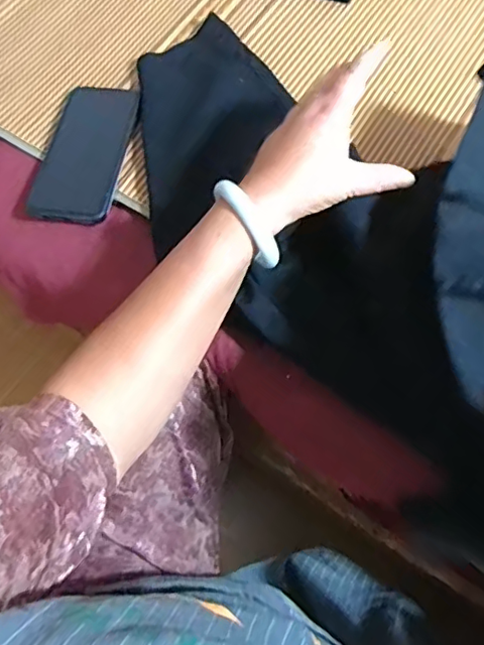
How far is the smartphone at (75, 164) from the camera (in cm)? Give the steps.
Edges: (105, 88), (63, 222)
True size across the line of sight ≈ 13.8 cm
Apparent size = √((105 - 63)² + (222 - 88)²) = 140 px
Focal length ≈ 580 px
Distance = focal length × true size / apparent size = 580 × 13.8 / 140 = 57.2 cm
